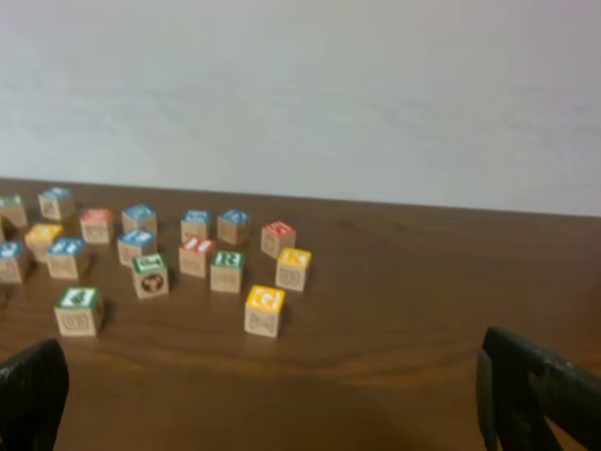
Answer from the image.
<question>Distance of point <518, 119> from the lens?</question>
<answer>Around 0.60 metres</answer>
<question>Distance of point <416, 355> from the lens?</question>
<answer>Around 0.36 metres</answer>
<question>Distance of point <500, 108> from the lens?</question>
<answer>Around 0.59 metres</answer>
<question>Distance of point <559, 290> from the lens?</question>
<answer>Around 0.47 metres</answer>
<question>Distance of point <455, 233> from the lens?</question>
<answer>Around 0.57 metres</answer>
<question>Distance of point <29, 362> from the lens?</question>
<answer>Around 0.08 metres</answer>
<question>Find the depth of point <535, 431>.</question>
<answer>Around 0.08 metres</answer>
